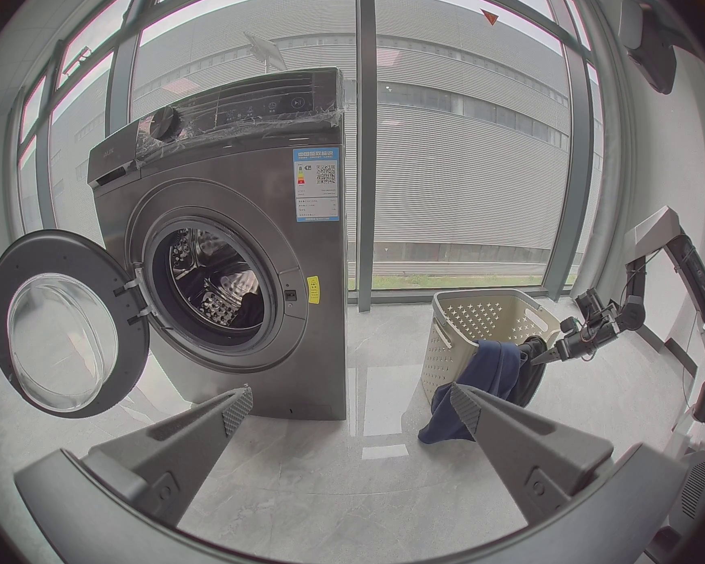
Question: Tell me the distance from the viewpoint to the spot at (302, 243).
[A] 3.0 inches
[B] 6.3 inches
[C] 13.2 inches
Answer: C

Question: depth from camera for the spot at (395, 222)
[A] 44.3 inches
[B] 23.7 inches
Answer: A

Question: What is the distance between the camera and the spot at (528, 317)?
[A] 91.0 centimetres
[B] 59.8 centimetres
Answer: B

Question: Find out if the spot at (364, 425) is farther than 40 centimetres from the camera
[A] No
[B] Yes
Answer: B

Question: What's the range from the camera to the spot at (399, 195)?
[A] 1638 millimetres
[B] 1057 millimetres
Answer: B

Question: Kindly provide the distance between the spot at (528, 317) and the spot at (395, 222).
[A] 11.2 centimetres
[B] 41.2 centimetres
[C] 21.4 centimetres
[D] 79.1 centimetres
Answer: D

